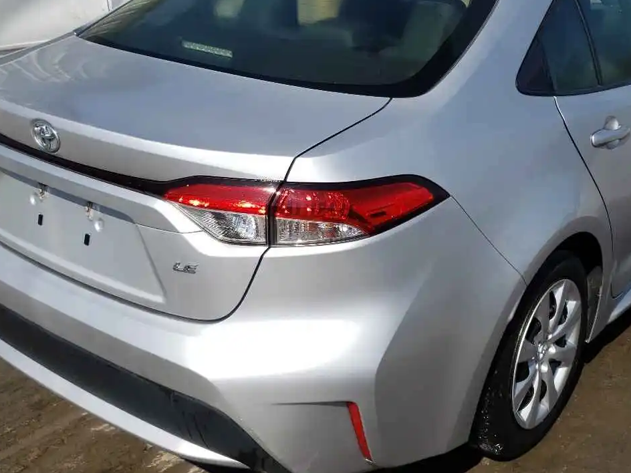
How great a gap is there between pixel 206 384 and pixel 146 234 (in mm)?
388

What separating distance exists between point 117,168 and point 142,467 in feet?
3.79

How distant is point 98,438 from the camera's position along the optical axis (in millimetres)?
3025

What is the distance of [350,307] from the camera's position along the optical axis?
81.7 inches

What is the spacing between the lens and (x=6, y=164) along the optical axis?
250 cm

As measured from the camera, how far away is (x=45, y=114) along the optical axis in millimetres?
2351

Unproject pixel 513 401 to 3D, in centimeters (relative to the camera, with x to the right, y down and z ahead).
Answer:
(60, 50, 264)

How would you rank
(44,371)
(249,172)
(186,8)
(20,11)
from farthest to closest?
(20,11) > (186,8) > (44,371) > (249,172)

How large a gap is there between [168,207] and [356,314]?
0.51 meters

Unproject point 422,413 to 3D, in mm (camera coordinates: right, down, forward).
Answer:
(275, 456, 2266)

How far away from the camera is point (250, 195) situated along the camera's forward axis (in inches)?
79.5

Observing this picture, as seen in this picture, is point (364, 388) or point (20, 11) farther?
point (20, 11)

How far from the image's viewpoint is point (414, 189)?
2128 millimetres

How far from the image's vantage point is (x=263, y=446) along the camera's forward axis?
84.7 inches

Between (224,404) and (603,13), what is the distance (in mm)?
1963

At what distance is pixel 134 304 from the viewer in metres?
2.26

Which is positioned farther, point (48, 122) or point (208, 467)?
point (208, 467)

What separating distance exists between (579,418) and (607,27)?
4.59ft

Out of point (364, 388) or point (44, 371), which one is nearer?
point (364, 388)

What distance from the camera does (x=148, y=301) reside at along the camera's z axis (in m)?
2.23

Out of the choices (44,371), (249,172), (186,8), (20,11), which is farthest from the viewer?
(20,11)

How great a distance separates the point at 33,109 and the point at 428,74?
1059 mm

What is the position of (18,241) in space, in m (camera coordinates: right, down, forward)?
(-0.83, 0.01, 2.55)
